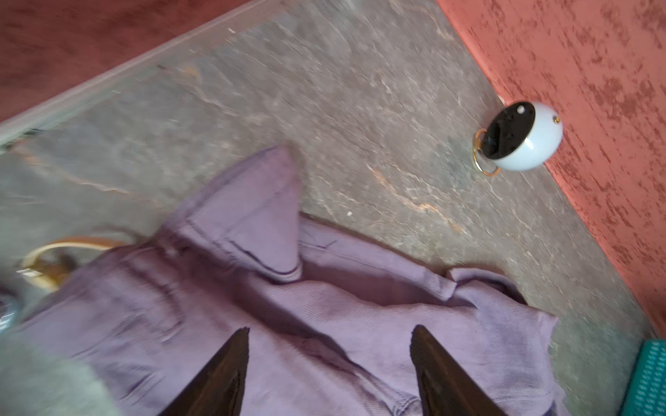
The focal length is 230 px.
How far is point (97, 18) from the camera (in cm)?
21.7
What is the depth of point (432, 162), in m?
0.346
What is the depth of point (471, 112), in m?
0.393
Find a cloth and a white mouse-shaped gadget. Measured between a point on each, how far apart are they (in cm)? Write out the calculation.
Cloth: at (237, 265), depth ≈ 22.2 cm
White mouse-shaped gadget: at (521, 139), depth ≈ 30.7 cm
Offset in the image plane ≈ 36.5 cm
Depth offset = 30.7 - 22.2 = 8.5 cm
Distance = sqrt(offset in the image plane^2 + depth offset^2) = sqrt(36.5^2 + 8.5^2) = 37.5 cm
